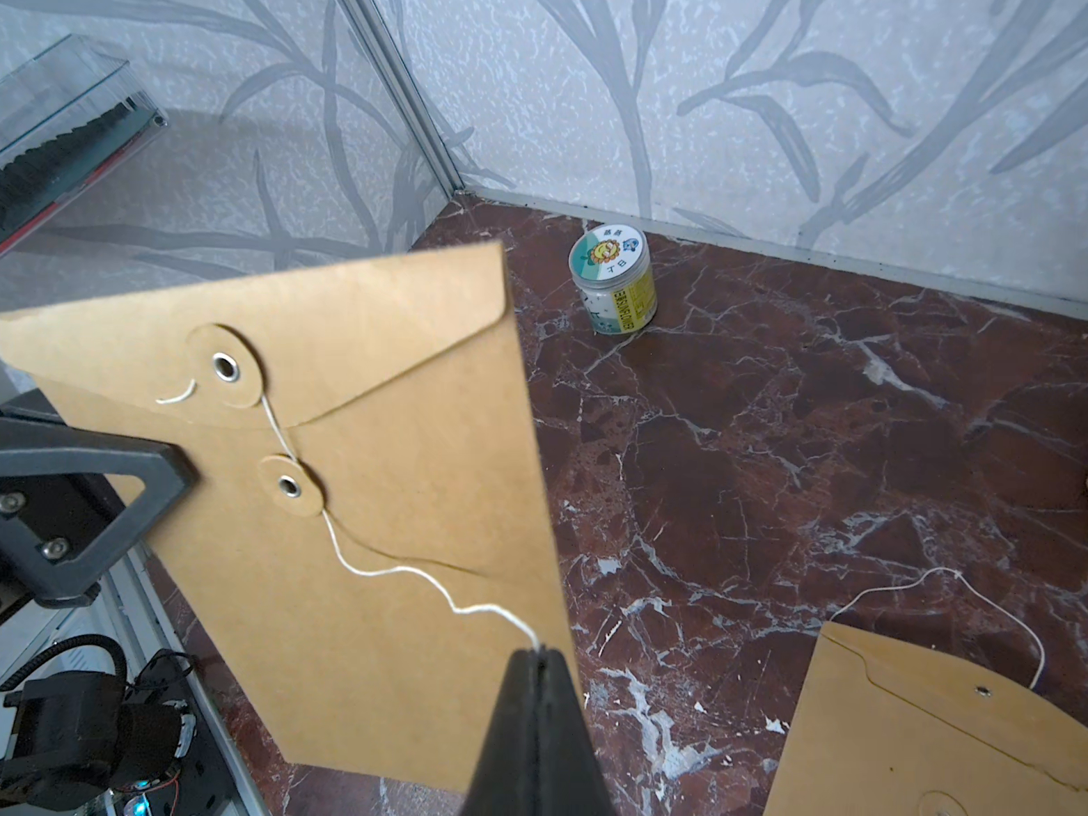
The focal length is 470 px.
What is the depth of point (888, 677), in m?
0.323
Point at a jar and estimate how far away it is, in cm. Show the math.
Pixel: (610, 254)
Edge pixels: (576, 286), (651, 272)
Size in the image = √((651 - 576)² + (286 - 272)²) = 76 px
True size ≈ 7.9 cm
Distance from the camera = focal length × true size / size in the image = 470 × 7.9 / 76 = 48.9 cm
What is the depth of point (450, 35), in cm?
61.9
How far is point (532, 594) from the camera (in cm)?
14.8
